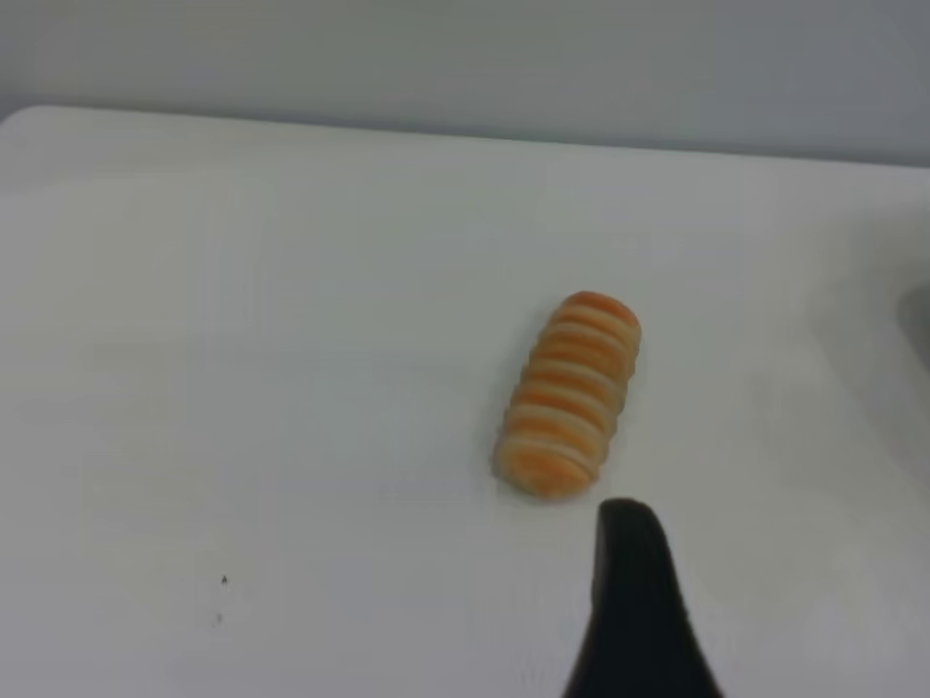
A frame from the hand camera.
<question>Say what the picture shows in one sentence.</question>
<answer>A golden-brown, ridged bread roll lies on a plain pale surface, with a dark gripper tip at the bottom and part of a dark object at the right edge.</answer>
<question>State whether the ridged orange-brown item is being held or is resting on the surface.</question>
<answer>It is resting on the surface.</answer>
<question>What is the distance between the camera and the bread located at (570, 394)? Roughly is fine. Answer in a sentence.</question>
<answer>Relative to the camera, the bread located at (570, 394) sits at a depth of 0.52 m.</answer>
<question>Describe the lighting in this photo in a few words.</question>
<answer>Dim and rather flat.</answer>
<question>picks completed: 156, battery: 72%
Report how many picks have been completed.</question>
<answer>156 picks have been completed.</answer>
